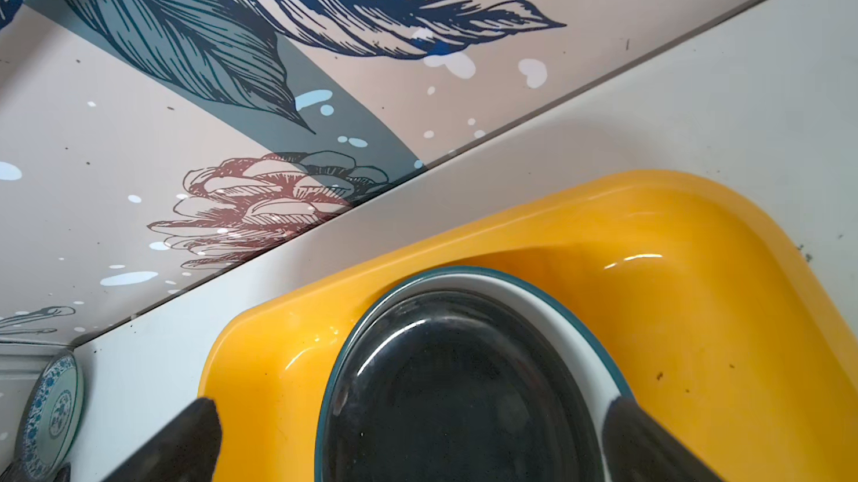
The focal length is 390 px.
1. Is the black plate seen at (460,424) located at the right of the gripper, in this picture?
Yes.
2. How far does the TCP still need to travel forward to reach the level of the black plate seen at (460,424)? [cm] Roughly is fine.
Around 7 cm to go.
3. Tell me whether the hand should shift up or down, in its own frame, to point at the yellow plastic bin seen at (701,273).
Go down.
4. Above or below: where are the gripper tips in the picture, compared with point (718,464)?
In the picture, the gripper tips are above point (718,464).
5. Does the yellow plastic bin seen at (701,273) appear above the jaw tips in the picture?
Yes.
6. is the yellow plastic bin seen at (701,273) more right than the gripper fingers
Yes.
